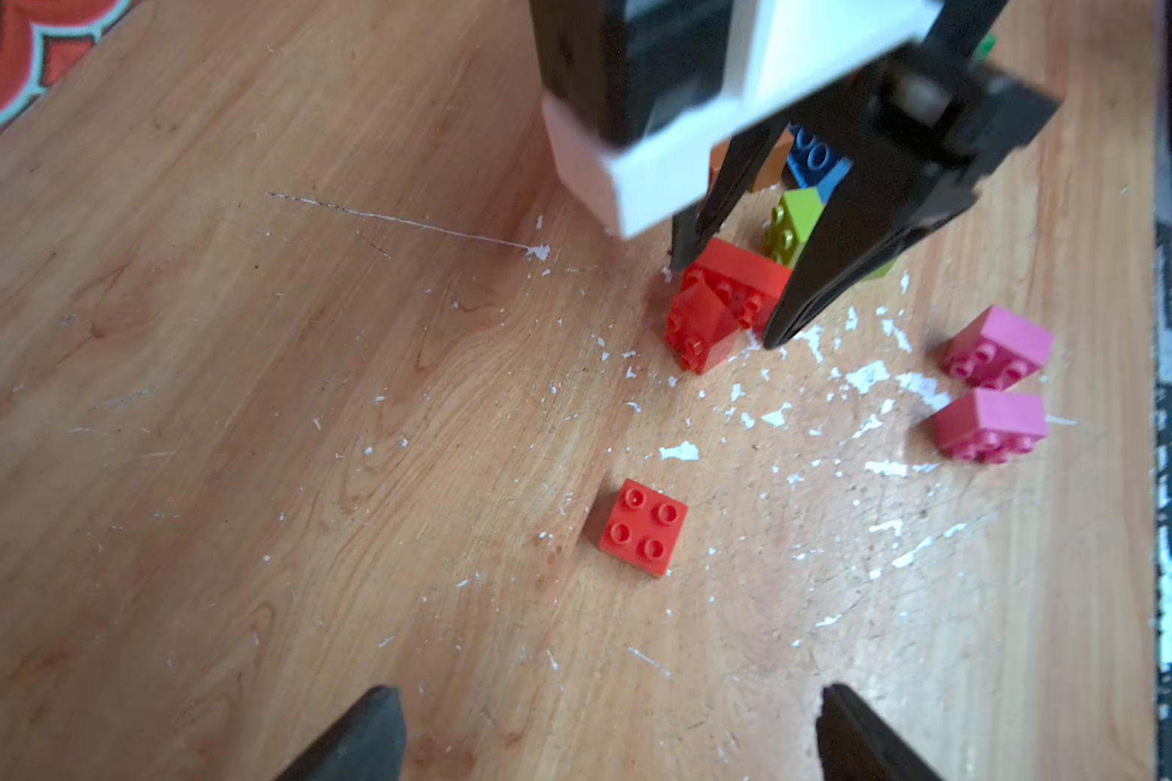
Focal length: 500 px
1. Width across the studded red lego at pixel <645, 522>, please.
Best guess: 1.2in.
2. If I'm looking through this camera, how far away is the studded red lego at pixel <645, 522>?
About 8.9in.
